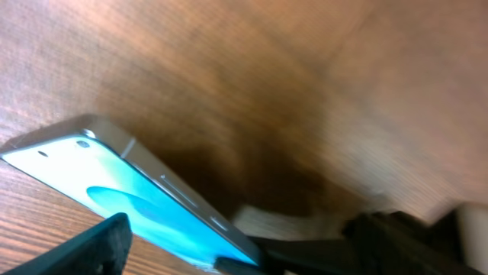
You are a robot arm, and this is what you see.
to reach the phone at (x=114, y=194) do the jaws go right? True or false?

False.

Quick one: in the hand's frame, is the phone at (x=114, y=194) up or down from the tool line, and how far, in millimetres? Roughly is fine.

Up 12 mm.

